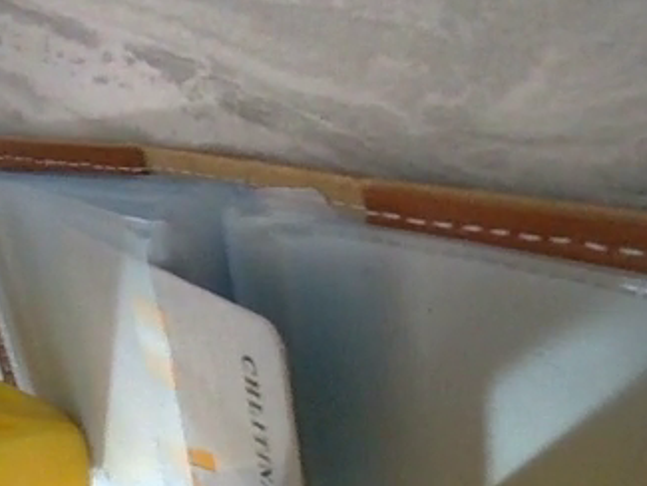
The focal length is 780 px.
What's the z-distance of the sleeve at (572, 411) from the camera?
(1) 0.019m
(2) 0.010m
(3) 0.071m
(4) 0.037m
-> 3
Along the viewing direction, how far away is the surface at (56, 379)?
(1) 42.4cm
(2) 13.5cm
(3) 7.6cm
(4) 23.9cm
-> 2
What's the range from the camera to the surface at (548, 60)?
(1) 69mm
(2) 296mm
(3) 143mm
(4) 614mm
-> 1
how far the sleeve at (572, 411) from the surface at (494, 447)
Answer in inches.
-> 0.4in
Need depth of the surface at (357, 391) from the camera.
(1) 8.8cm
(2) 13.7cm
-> 1
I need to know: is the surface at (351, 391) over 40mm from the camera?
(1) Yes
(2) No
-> 1
